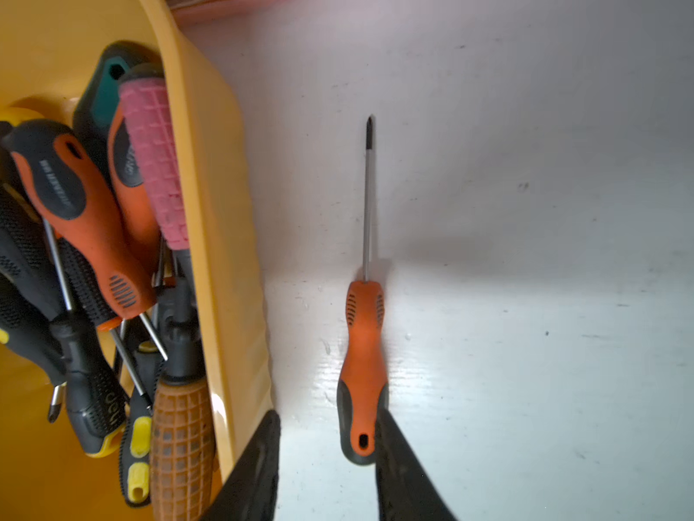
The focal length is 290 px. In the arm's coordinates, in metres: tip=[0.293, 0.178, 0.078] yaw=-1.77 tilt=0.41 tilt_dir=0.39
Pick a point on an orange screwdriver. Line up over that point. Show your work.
Orange screwdriver: at (362, 361)
Spot straight below the gripper: (347, 358)
Error right in the image ~ 0.007 m
Error up in the image ~ -0.001 m
Image right, in the arm's axes = (cos(yaw), sin(yaw)) = (cos(-1.77), sin(-1.77)) = (-0.198, -0.980)
Image up, in the arm's axes = (-sin(yaw), cos(yaw)) = (0.980, -0.198)
Move = error right * image right + error up * image up = 0.007 * (-0.198, -0.980) + (-0.001) * (0.980, -0.198) = (-0.002, -0.007) m
Target = tip + move = (0.293, 0.178) + (-0.002, -0.007) = (0.291, 0.171) m
Length of the move = sqrt((-0.002)**2 + (-0.007)**2) = 0.007 m
Already lined up (within 0.02 m)? 0.007 < 0.02, so yes
